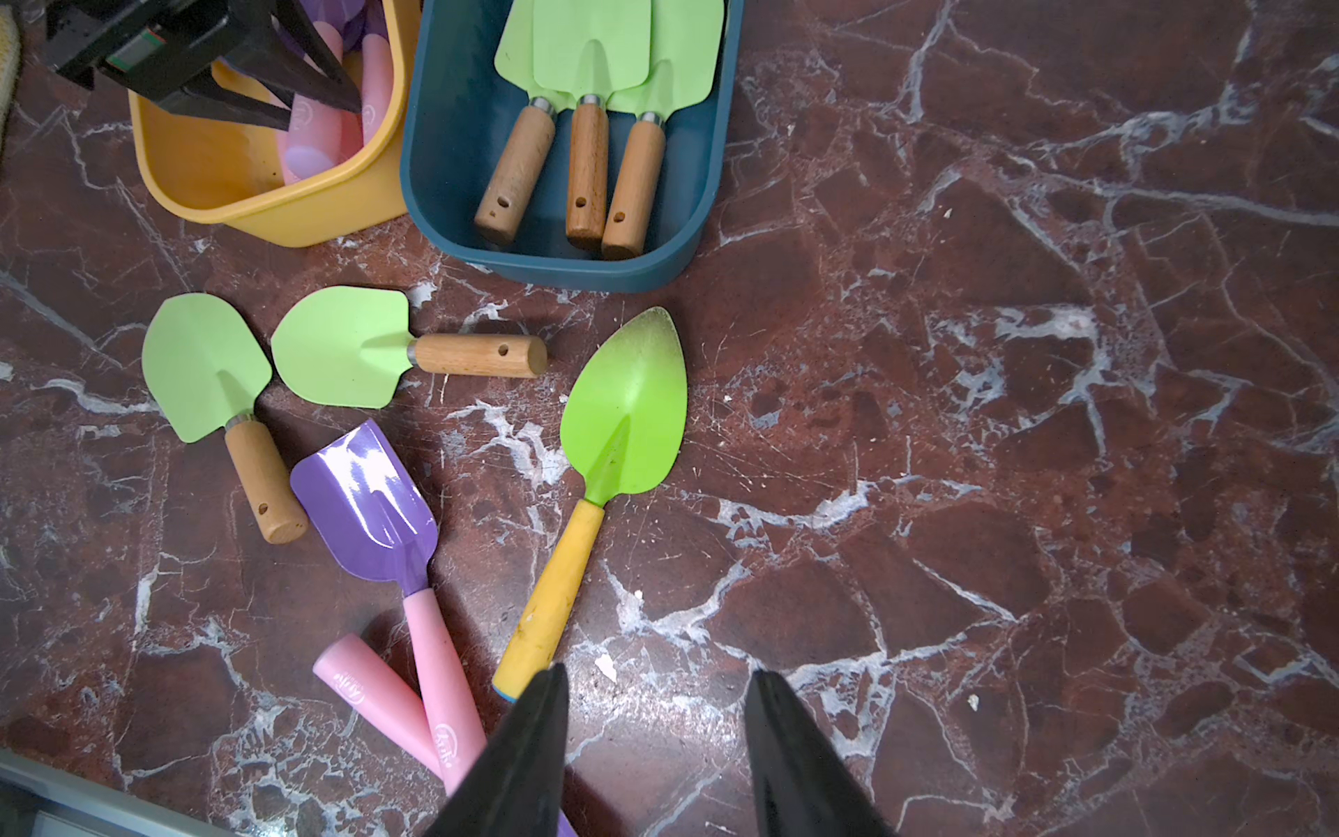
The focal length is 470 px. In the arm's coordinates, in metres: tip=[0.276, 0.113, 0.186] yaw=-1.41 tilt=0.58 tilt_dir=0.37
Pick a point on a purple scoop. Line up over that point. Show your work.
Purple scoop: pixel (369, 513)
Spot straight below the gripper: (699, 549)
Error right in the image ~ -0.200 m
Error up in the image ~ 0.018 m
Image right, in the arm's axes = (cos(yaw), sin(yaw)) = (cos(-1.41), sin(-1.41)) = (0.160, -0.987)
Image up, in the arm's axes = (-sin(yaw), cos(yaw)) = (0.987, 0.160)
Move = error right * image right + error up * image up = -0.200 * (0.160, -0.987) + 0.018 * (0.987, 0.160) = (-0.014, 0.200) m
New position = tip + move = (0.276, 0.113) + (-0.014, 0.200) = (0.262, 0.313) m
Length of the move = sqrt((-0.014)**2 + 0.200**2) = 0.200 m
Lined up before the move (within 0.02 m)? 0.200 >= 0.02, so no
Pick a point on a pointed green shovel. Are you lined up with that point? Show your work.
Pointed green shovel: pixel (625, 413)
Spot straight below the gripper: (699, 549)
Error right in the image ~ -0.044 m
Error up in the image ~ 0.074 m
Image right, in the arm's axes = (cos(yaw), sin(yaw)) = (cos(-1.41), sin(-1.41)) = (0.160, -0.987)
Image up, in the arm's axes = (-sin(yaw), cos(yaw)) = (0.987, 0.160)
Move = error right * image right + error up * image up = -0.044 * (0.160, -0.987) + 0.074 * (0.987, 0.160) = (0.066, 0.055) m
New position = tip + move = (0.276, 0.113) + (0.066, 0.055) = (0.342, 0.168) m
Length of the move = sqrt(0.066**2 + 0.055**2) = 0.086 m
Lined up (within 0.02 m)? 0.086 >= 0.02, so no
